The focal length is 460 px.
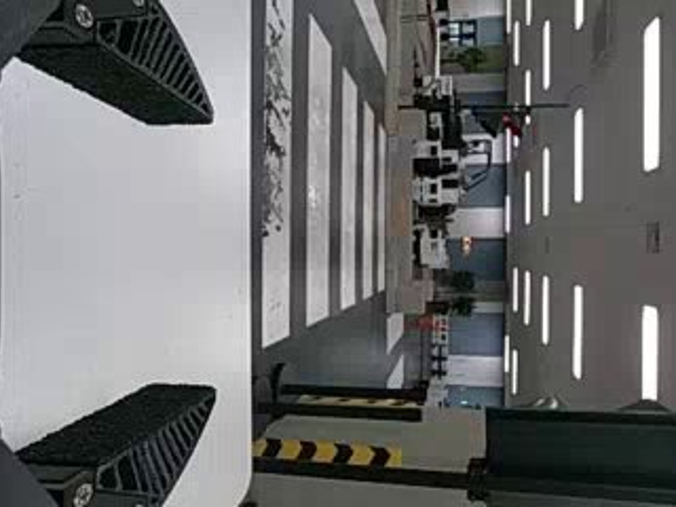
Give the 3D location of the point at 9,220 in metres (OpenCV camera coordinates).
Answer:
(-0.240, -0.024, 0.360)

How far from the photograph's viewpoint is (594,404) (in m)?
5.154

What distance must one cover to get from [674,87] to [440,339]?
1119.0cm

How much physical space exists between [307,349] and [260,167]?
4.661 feet

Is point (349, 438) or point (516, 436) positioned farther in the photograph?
point (349, 438)

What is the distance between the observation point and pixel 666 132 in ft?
11.252

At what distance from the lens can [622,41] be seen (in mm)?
4501

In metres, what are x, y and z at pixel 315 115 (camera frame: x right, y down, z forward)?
(-0.157, -1.035, 3.454)

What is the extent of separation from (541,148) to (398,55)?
377.0 cm

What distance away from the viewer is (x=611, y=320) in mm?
4651

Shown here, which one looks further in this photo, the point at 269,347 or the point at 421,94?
the point at 421,94

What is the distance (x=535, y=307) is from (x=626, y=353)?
5217mm

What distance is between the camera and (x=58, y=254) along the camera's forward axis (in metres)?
0.400

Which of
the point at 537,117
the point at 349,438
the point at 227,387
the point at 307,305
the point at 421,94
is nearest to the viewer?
the point at 227,387

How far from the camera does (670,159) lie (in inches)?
131.57

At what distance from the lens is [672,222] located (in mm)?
3300

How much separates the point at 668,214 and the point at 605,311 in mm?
1837

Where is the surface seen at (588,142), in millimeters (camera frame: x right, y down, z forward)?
(3229, -1436, 5605)

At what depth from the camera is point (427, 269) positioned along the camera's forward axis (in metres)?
10.121

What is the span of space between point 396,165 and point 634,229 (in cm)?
385.5

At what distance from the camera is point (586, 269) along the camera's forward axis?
5.657 meters

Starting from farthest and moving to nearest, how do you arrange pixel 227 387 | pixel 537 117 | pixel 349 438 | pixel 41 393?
1. pixel 537 117
2. pixel 349 438
3. pixel 227 387
4. pixel 41 393

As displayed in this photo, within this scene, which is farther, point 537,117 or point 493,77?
point 493,77
